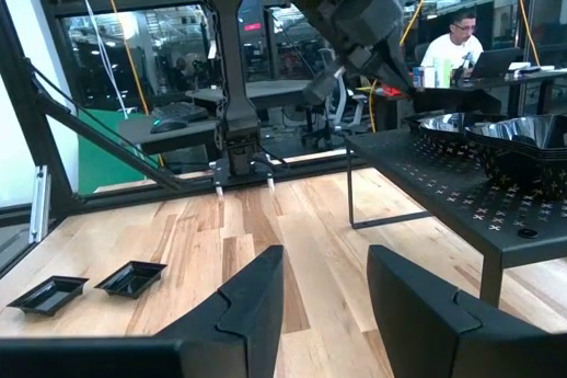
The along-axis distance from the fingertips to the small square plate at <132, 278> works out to 29.0 centimeters.
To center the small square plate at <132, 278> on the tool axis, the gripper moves 22.4 centimeters to the left and 19.5 centimeters down.
